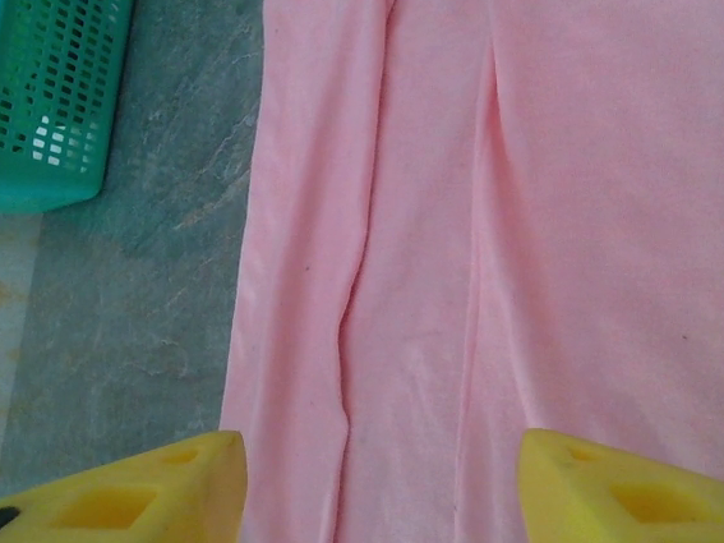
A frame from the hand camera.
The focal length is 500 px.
- the basket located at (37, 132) side-to-side offset from the gripper axis: 28.1 centimetres to the left
- side offset from the jaws to the pink cloth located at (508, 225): 4.5 centimetres to the right
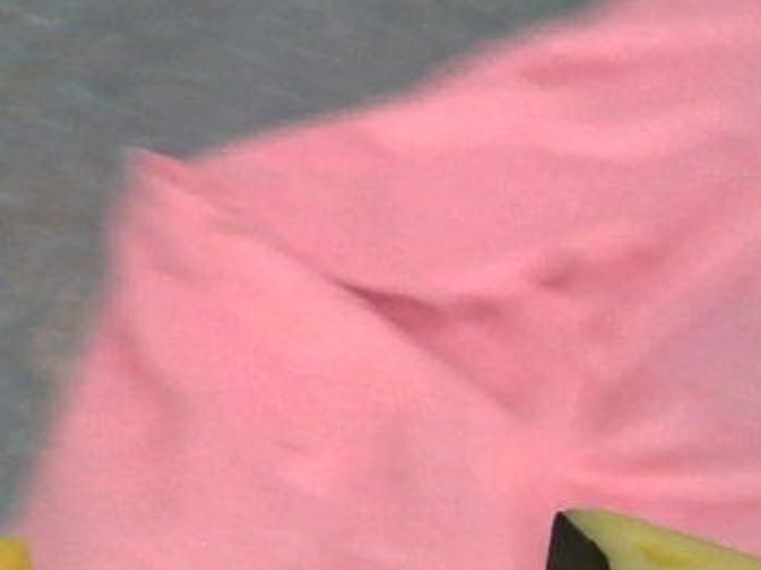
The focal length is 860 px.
- the pink cloth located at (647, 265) side-to-side offset from the gripper axis: 12.8 centimetres to the right
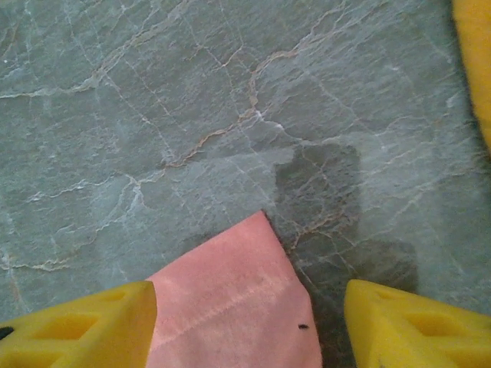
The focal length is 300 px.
- the pink cloth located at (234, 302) side-to-side offset from the gripper axis: 0.5 centimetres to the left
